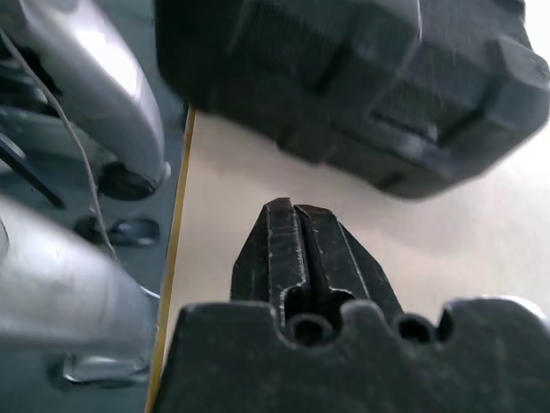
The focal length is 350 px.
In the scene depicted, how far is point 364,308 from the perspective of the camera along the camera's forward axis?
6.2 cm

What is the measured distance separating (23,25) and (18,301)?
0.226 meters

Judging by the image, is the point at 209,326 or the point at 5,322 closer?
the point at 209,326

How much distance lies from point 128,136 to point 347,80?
1.170ft

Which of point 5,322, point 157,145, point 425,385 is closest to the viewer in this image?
point 425,385

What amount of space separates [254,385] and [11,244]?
285mm

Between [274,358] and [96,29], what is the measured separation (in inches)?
15.52

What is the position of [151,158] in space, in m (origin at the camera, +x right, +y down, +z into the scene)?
(-0.180, -0.071, 0.506)

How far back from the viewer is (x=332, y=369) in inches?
1.98

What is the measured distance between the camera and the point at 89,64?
1.106ft

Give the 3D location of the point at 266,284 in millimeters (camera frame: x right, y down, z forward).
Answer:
(-2, 14, 64)

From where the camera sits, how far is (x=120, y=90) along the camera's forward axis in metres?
0.378

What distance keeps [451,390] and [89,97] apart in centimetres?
40.9

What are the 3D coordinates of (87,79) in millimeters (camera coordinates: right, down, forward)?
(-189, -128, 345)

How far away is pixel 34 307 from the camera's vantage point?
0.888 feet

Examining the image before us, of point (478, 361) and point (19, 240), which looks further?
point (19, 240)

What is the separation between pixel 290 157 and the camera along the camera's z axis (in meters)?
0.200

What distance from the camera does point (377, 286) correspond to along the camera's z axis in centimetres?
6.6

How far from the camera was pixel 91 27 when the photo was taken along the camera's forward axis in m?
0.335

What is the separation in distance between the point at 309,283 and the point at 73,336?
329mm

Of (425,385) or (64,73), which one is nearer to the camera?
(425,385)

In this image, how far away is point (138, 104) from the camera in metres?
0.409

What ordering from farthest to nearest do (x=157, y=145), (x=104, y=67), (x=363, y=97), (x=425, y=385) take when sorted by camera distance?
(x=157, y=145) → (x=104, y=67) → (x=363, y=97) → (x=425, y=385)
